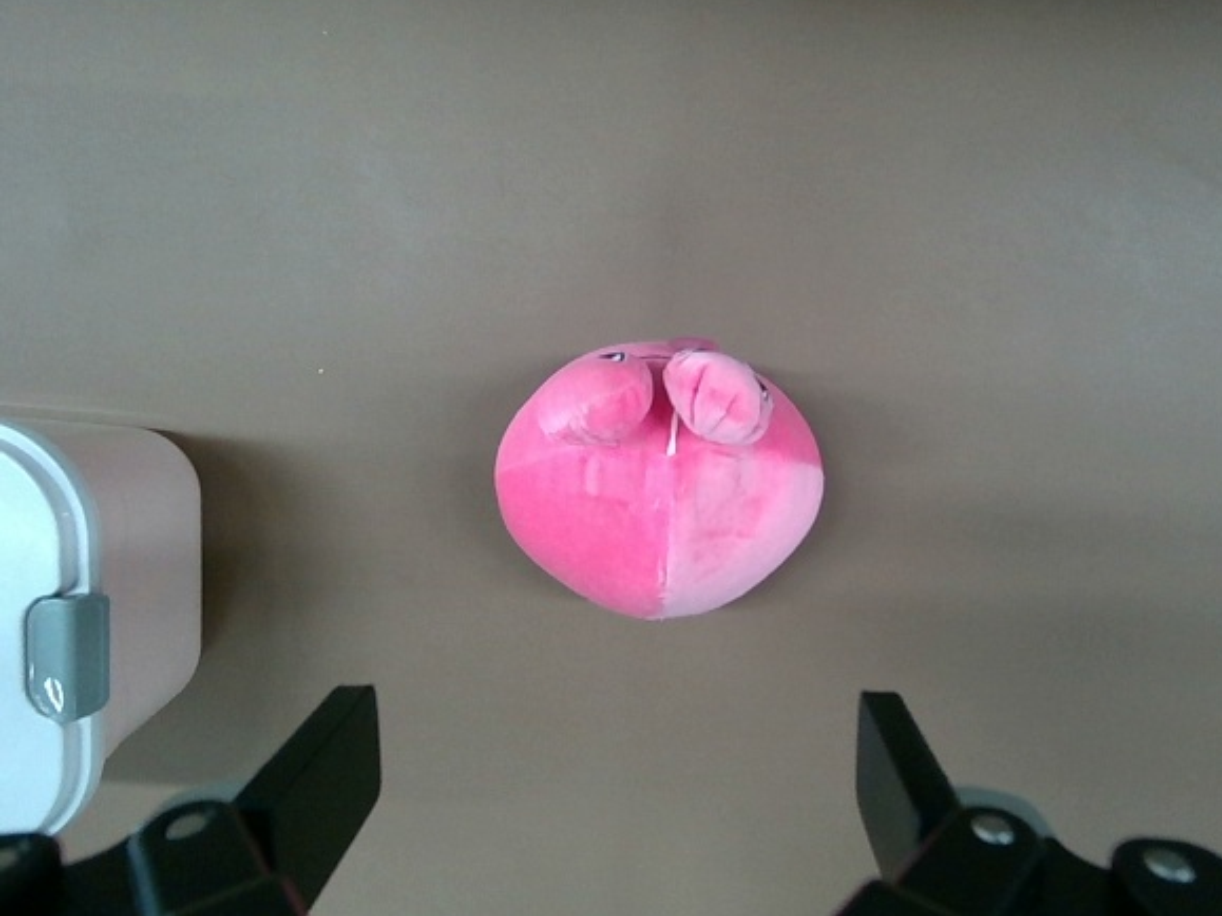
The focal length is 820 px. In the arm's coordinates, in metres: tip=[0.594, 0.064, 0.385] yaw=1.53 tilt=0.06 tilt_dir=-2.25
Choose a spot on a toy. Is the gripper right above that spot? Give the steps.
Toy: pixel (659, 469)
Where the gripper would land: (679, 494)
Offset right in the picture ≈ -0.011 m
Offset up in the picture ≈ 0.013 m
Picture right, in the arm's axes = (cos(yaw), sin(yaw)) = (cos(1.53), sin(1.53)) = (0.041, 0.999)
Picture up, in the arm's axes = (-sin(yaw), cos(yaw)) = (-0.999, 0.041)
Move = offset right × picture right + offset up × picture up = -0.011 × (0.041, 0.999) + 0.013 × (-0.999, 0.041) = (-0.013, -0.010) m
New position = tip + move = (0.594, 0.064) + (-0.013, -0.010) = (0.581, 0.054) m
Length of the move = √((-0.013)² + (-0.010)²) = 0.016 m
Lined up (within 0.02 m)? 0.016 < 0.02, so yes
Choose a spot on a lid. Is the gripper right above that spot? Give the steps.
Lid: pixel (53, 611)
Where the gripper would land: (679, 494)
Offset right in the picture ≈ -0.319 m
Offset up in the picture ≈ -0.057 m
Picture right, in the arm's axes = (cos(yaw), sin(yaw)) = (cos(1.53), sin(1.53)) = (0.041, 0.999)
Picture up, in the arm's axes = (-sin(yaw), cos(yaw)) = (-0.999, 0.041)
Move = offset right × picture right + offset up × picture up = -0.319 × (0.041, 0.999) + (-0.057) × (-0.999, 0.041) = (0.044, -0.321) m
New position = tip + move = (0.594, 0.064) + (0.044, -0.321) = (0.638, -0.257) m
Length of the move = √(0.044² + (-0.321)²) = 0.324 m
Lined up (within 0.02 m)? 0.324 ≥ 0.02, so no
